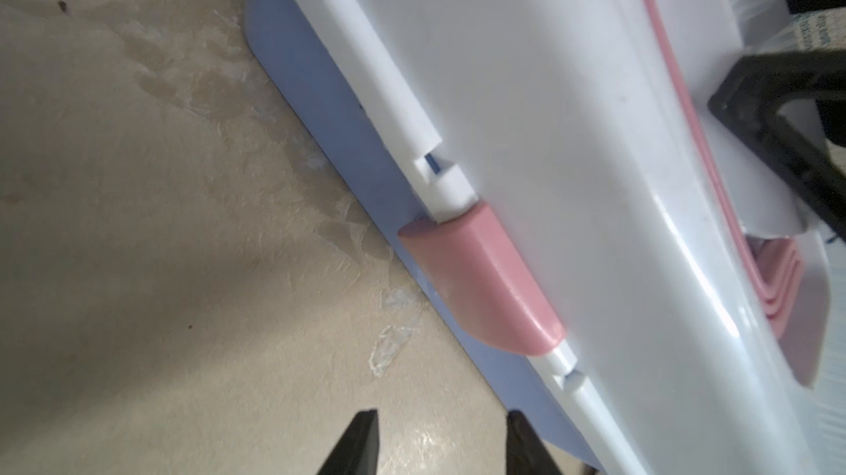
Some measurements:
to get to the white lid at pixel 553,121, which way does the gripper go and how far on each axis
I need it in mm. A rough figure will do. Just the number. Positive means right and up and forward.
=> 24, 75, 9
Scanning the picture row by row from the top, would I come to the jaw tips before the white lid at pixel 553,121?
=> no
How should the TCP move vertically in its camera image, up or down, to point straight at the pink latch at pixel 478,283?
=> up
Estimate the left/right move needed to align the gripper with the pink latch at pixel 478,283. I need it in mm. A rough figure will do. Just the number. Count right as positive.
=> 12
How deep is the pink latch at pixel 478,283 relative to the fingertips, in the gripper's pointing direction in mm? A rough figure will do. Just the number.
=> 20
